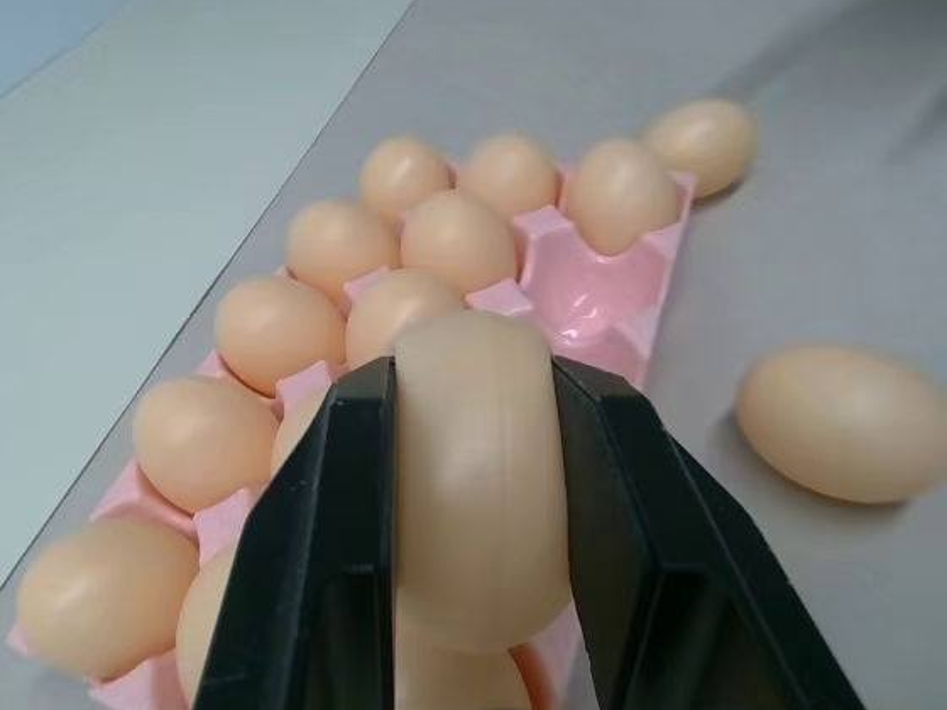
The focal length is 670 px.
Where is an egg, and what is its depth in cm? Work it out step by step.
Position in the image: (839, 416)
Endpoints: (831, 496), (856, 349)
Span in the image = sqrt((856 - 831)^2 + (496 - 349)^2) = 149 px
Physical span: about 3.8 cm
Distance from the camera = focal length * physical span / span in the image = 670 * 3.8 / 149 = 17.1 cm
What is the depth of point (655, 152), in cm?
23.9
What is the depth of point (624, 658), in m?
0.071
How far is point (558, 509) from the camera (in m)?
0.088
